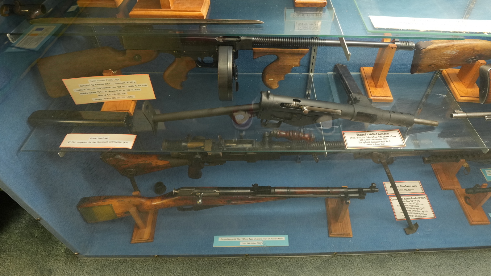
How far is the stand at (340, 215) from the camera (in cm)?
108.3
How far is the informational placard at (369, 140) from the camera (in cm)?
76.8
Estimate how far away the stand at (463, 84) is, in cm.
86.7
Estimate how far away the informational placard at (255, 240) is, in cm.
103.3
